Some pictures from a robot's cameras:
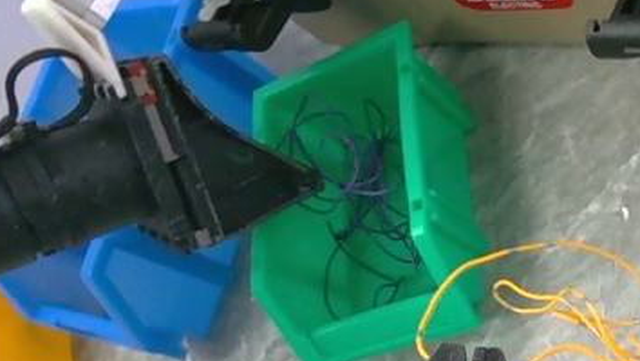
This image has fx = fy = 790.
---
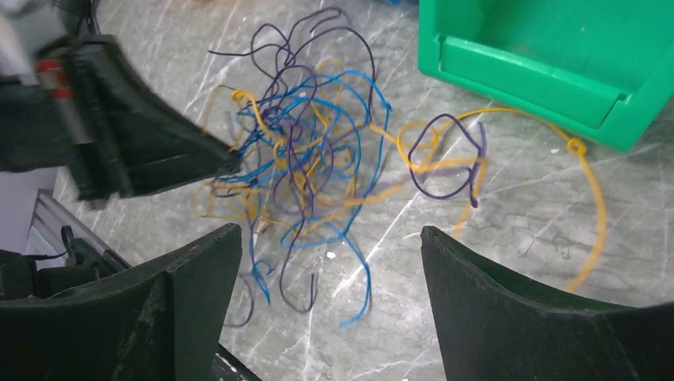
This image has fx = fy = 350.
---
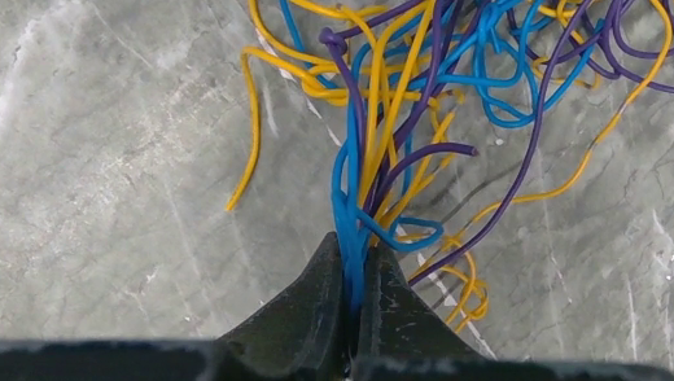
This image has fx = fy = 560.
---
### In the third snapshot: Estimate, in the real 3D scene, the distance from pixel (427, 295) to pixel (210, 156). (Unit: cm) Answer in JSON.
{"value_cm": 8.3}

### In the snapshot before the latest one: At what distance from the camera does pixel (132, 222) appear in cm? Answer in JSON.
{"value_cm": 44.9}

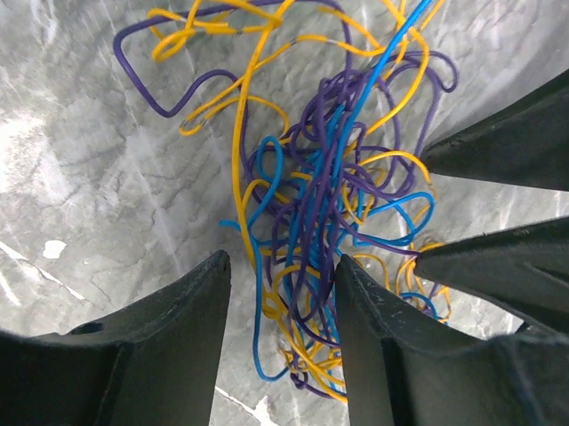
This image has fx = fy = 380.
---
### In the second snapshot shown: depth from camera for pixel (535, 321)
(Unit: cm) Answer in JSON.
{"value_cm": 6.0}

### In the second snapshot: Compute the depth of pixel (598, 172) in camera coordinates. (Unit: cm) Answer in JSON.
{"value_cm": 18.8}

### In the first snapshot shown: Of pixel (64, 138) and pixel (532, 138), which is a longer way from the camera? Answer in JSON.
{"value": "pixel (532, 138)"}

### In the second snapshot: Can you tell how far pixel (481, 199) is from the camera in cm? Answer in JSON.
{"value_cm": 22.1}

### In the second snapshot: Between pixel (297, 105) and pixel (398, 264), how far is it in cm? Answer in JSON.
{"value_cm": 16.5}

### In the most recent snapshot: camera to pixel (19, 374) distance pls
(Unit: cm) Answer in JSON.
{"value_cm": 4.2}

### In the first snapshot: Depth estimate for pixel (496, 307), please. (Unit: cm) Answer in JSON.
{"value_cm": 45.0}

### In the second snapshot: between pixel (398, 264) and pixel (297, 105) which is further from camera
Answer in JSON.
{"value": "pixel (297, 105)"}

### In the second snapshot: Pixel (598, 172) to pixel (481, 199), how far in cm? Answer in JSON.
{"value_cm": 6.3}

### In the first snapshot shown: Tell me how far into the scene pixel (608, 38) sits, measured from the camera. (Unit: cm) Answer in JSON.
{"value_cm": 29.3}

